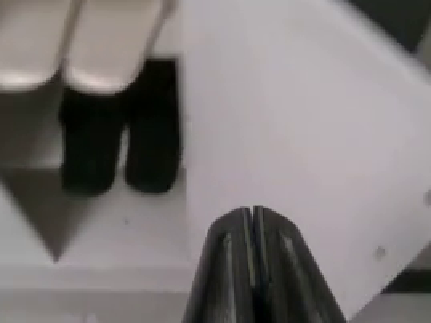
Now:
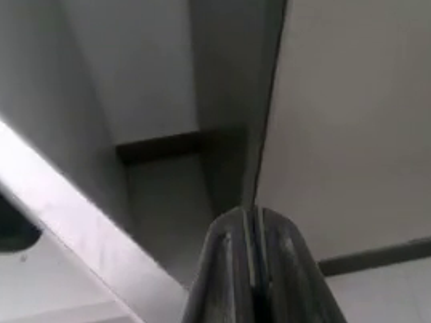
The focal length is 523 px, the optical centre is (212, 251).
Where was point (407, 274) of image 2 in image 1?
out of view
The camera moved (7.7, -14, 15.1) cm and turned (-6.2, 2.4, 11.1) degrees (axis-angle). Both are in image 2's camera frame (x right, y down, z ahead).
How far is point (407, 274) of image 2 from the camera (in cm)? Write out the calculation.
In image 1: out of view, so can't triangulate
Estimated depth ≈ 100.1 cm
